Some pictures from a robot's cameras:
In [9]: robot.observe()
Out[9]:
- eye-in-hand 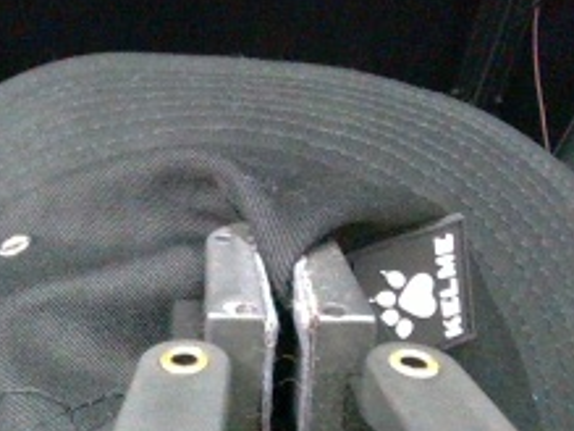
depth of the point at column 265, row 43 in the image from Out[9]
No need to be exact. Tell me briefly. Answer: About 115 cm.
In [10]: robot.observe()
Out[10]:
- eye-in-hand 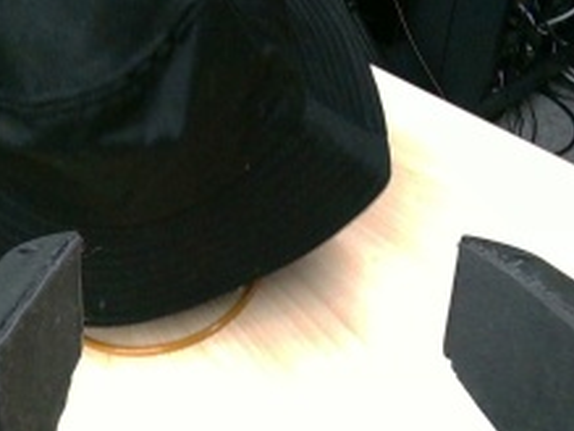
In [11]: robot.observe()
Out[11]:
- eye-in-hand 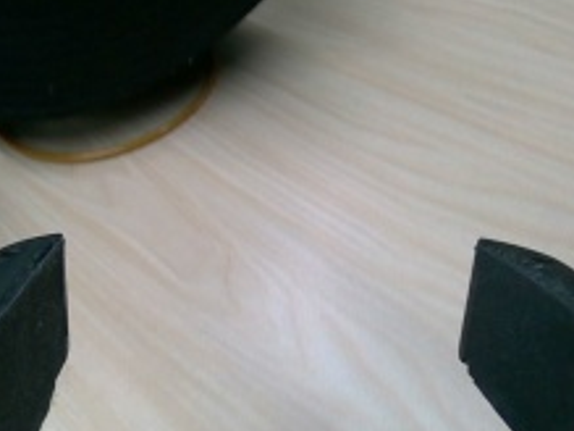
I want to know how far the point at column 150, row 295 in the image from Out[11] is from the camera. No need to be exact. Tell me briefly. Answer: 27 cm from the camera.
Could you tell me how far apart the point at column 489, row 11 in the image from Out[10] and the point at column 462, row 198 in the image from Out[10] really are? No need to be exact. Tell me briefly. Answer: Just about 107 cm.
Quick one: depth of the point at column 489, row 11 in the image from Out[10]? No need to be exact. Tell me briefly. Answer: Roughly 135 cm.
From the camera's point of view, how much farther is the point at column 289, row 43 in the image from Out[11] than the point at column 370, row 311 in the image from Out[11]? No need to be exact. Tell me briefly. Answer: 14 cm behind.
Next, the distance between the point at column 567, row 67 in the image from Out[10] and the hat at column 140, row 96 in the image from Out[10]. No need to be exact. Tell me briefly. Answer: Roughly 171 cm in a straight line.
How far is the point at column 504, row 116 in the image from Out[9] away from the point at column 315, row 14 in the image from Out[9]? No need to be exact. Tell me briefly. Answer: Around 55 cm, point to point.
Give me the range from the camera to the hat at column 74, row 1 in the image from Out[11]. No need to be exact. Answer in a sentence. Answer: The depth is 28 cm.
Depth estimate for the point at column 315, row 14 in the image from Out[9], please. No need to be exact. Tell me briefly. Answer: Approximately 117 cm.
